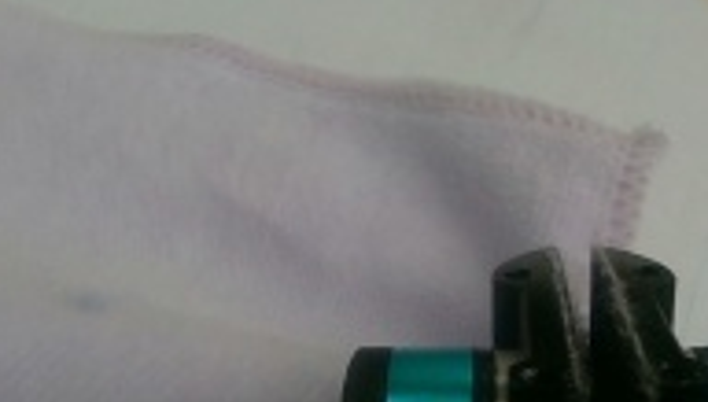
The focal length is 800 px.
1. I'd like to know which is nearer the camera: point (617, 112) or the towel seen at (82, 182).
The towel seen at (82, 182)
2. what is the distance from camera to point (278, 57) minus the distance to point (16, 267)
Around 4.2 cm
3. How much distance lies between point (267, 366) and the towel seen at (82, 182), point to point?
Around 5.4 cm
4. Camera distance of point (178, 374)?
Around 14.1 cm
5. Range to point (300, 260)?
Around 16.3 cm
